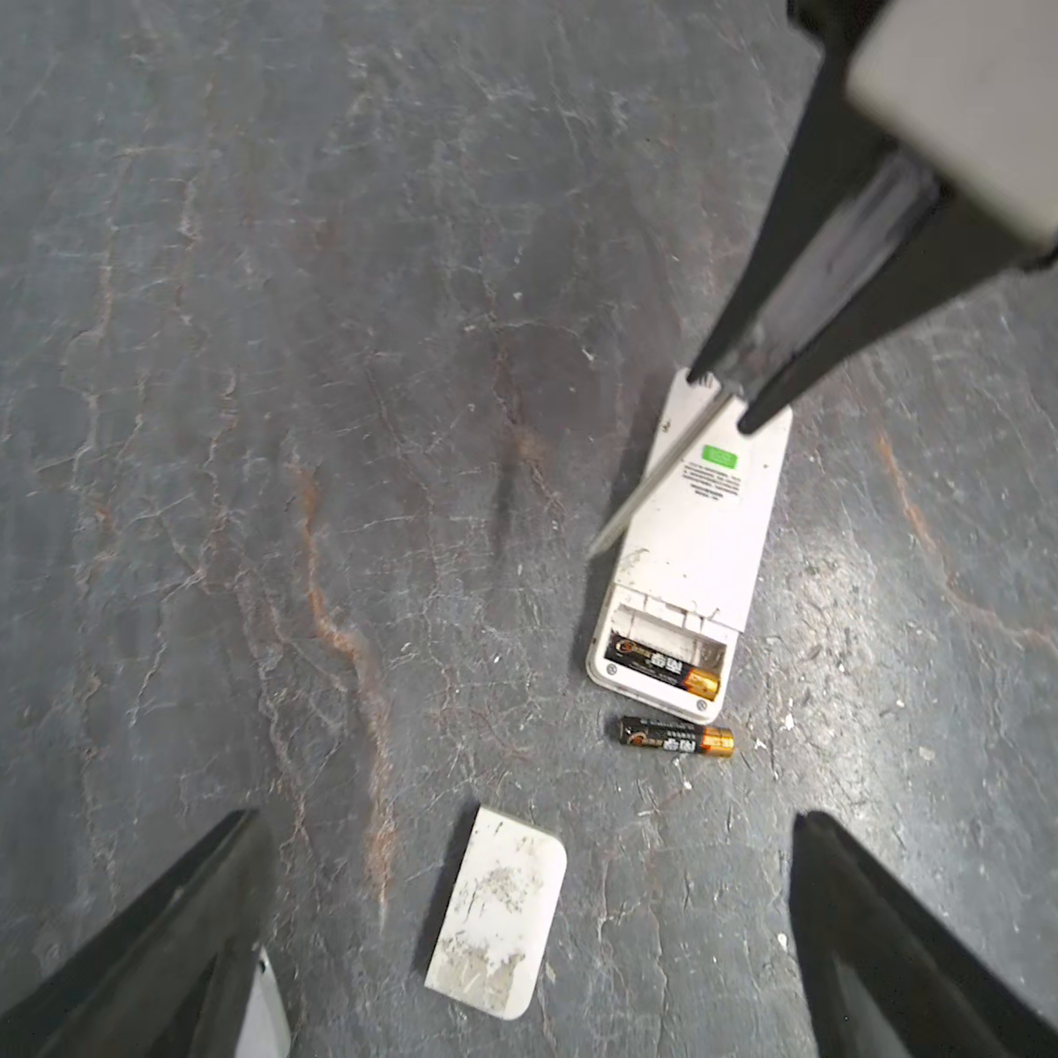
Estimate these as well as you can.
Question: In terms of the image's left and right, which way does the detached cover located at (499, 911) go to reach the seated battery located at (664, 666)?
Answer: right

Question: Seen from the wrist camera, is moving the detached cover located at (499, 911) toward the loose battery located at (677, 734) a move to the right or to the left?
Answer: right

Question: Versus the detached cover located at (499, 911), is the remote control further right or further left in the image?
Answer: right

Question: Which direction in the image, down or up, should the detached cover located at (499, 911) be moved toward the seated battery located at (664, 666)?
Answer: up

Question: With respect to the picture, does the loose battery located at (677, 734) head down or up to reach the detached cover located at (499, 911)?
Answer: down

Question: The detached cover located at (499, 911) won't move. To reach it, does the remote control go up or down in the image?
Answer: down

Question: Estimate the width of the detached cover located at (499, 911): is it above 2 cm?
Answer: yep

